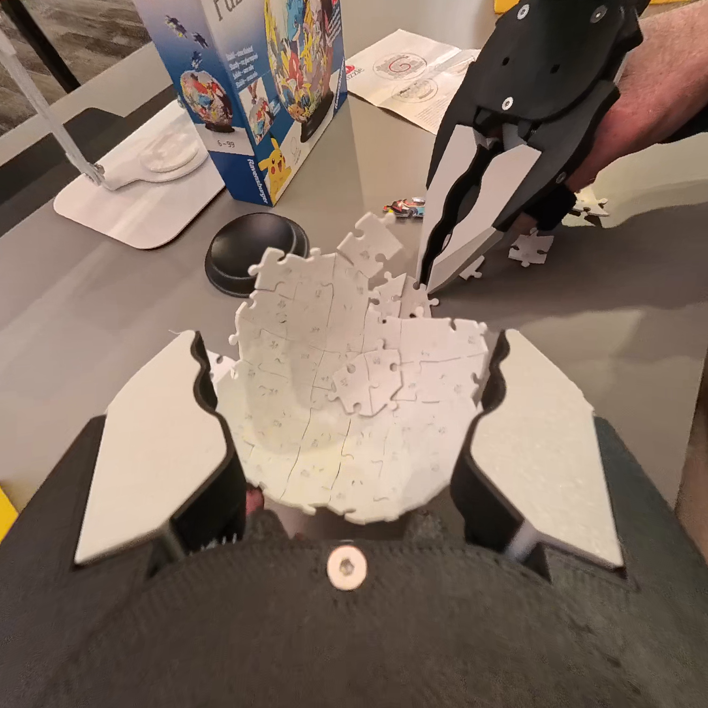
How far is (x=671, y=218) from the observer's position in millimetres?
250

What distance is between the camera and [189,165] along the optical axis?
1.055ft

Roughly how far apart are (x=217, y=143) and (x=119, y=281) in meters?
0.144

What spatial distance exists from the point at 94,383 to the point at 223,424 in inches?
8.72

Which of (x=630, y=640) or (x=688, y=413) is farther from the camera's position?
(x=688, y=413)

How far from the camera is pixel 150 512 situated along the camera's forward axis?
6.0 centimetres

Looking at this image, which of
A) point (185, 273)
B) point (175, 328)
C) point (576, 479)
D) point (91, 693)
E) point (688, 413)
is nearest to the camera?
point (91, 693)

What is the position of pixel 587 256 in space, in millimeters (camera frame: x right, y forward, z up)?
(176, 242, 75)

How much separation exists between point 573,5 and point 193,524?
250 mm

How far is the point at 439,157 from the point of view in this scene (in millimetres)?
207

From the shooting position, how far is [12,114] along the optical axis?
71.31 inches

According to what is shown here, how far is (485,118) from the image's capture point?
182mm

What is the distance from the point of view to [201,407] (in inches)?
3.33

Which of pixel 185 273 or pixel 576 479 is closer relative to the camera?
pixel 576 479

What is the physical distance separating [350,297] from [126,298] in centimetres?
20.8

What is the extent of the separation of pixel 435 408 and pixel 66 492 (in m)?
0.136

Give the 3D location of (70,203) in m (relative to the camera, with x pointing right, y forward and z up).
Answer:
(-0.292, 0.318, 0.155)

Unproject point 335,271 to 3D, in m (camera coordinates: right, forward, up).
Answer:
(-0.010, 0.174, 0.046)

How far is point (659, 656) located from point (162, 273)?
329mm

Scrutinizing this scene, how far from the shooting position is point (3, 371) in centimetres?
24.4

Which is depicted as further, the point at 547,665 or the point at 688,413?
the point at 688,413

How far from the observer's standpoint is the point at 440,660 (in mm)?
41

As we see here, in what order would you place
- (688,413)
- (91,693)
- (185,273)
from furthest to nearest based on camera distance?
(185,273) → (688,413) → (91,693)
